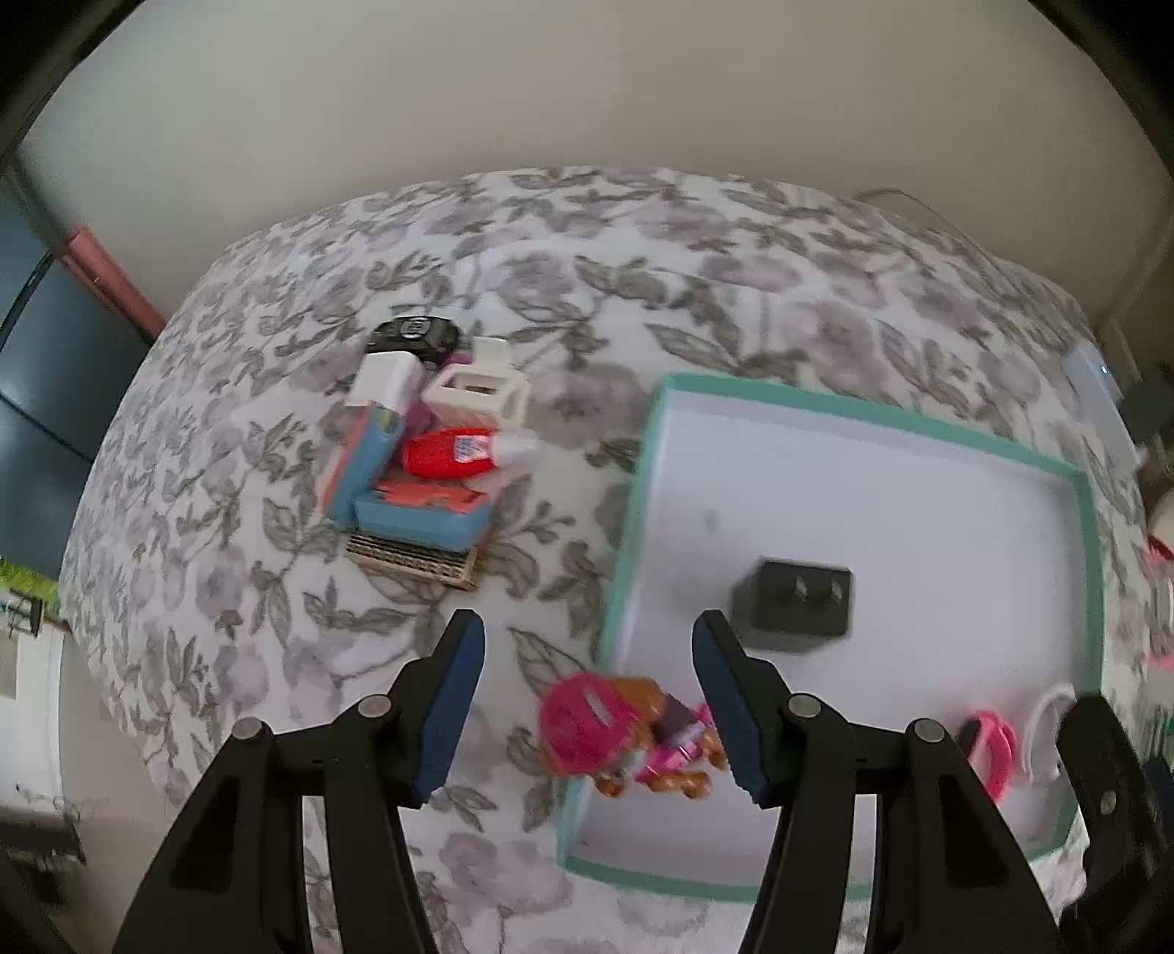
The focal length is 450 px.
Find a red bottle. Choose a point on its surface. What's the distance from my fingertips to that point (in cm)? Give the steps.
Where the fingertips would meet: pixel (584, 622), depth ≈ 13.1 cm
Red bottle: pixel (458, 452), depth ≈ 23.1 cm
Ahead = object depth - fingertip depth = 23.1 - 13.1 = 10.0 cm
Right of the fingertips ≈ -6.7 cm
Down from the fingertips ≈ -6.2 cm
Total distance = sqrt(ahead^2 + right^2 + down^2) = sqrt(10.0^2 + (-6.7)^2 + (-6.2)^2) = 13.5 cm
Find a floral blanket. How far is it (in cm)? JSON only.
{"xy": [213, 601], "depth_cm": 24.6}
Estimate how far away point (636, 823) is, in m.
0.17
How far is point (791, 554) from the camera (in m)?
0.20
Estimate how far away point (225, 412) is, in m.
0.32
